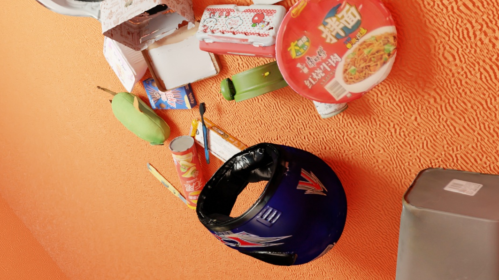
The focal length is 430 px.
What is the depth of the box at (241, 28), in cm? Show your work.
Opposite edges: (199, 26), (277, 31)
Actual size parallel to the image plane ≈ 15.9 cm
Size in the image = √((277 - 199)² + (31 - 26)²) = 78 px
Depth = focal length · actual size / size in the image = 430 · 15.9 / 78 = 87.7 cm
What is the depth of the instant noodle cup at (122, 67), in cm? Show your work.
Opposite edges: (105, 37), (136, 83)
Actual size parallel to the image plane ≈ 14.6 cm
Size in the image = √((136 - 105)² + (83 - 37)²) = 55 px
Depth = focal length · actual size / size in the image = 430 · 14.6 / 55 = 114.1 cm
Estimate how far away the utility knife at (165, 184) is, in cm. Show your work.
Opposite edges: (146, 164), (186, 203)
Actual size parallel to the image plane ≈ 17.9 cm
Size in the image = √((186 - 146)² + (203 - 164)²) = 56 px
Depth = focal length · actual size / size in the image = 430 · 17.9 / 56 = 137.4 cm
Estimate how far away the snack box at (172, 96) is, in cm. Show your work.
Opposite edges: (146, 93), (193, 93)
Actual size parallel to the image plane ≈ 12.5 cm
Size in the image = 193 - 146 = 47 px
Depth = focal length · actual size / size in the image = 430 · 12.5 / 47 = 114.4 cm
